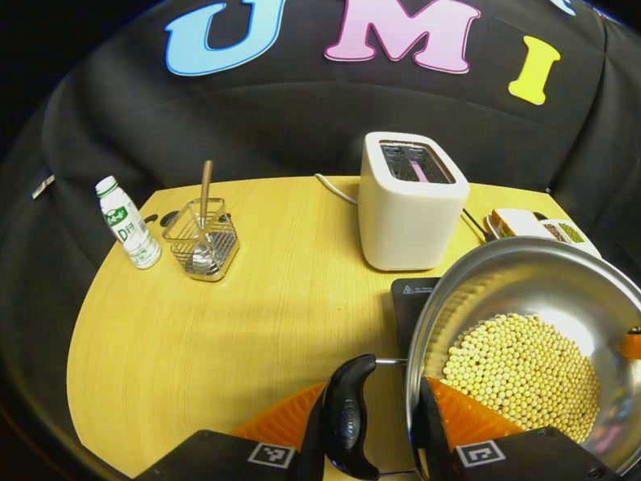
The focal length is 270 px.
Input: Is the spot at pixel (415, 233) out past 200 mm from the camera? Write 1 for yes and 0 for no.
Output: 1
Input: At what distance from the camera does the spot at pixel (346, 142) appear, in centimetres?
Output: 66 cm
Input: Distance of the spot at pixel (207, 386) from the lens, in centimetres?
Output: 27 cm
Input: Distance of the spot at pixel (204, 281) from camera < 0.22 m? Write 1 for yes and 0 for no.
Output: 0
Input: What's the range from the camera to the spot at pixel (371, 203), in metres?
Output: 0.34 m
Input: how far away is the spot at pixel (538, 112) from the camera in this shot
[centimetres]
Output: 51 cm
